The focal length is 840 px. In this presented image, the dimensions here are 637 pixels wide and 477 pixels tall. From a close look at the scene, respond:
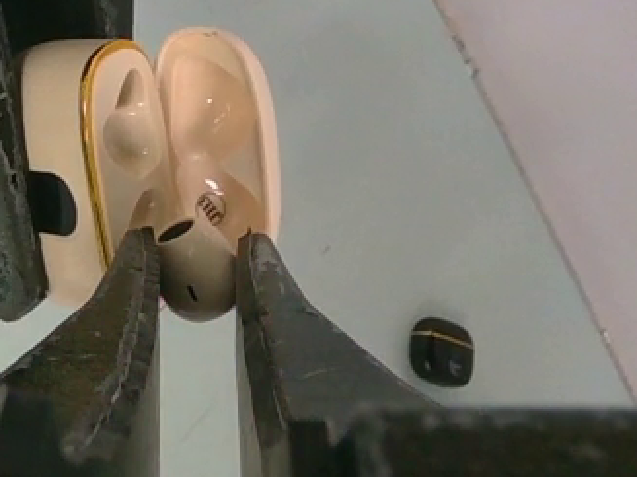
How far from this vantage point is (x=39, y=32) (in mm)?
158

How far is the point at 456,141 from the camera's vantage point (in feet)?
2.251

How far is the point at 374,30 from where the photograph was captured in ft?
2.115

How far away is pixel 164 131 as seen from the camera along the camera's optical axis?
153 millimetres

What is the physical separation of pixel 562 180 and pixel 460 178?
0.108m

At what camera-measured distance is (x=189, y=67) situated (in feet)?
0.493

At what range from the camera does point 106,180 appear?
0.139m

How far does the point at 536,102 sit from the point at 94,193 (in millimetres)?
625

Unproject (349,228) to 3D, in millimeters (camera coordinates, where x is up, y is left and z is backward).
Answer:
(8, -19, -585)

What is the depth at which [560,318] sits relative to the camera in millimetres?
735

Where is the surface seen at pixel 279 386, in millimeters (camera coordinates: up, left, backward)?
(-14, 4, -83)

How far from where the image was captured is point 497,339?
0.672 metres

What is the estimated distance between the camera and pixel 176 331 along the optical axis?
18.84 inches

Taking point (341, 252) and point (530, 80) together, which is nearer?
point (341, 252)

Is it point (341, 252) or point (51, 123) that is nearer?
point (51, 123)

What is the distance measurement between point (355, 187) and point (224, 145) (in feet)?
1.459

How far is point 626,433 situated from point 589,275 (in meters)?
0.764

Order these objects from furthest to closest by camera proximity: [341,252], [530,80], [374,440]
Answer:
[530,80], [341,252], [374,440]

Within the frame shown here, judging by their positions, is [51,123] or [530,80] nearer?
[51,123]

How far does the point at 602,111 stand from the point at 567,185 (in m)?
0.075

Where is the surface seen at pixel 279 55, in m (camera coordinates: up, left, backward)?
(0.126, 0.028, -0.570)

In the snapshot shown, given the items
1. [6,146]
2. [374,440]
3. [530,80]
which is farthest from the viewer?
[530,80]
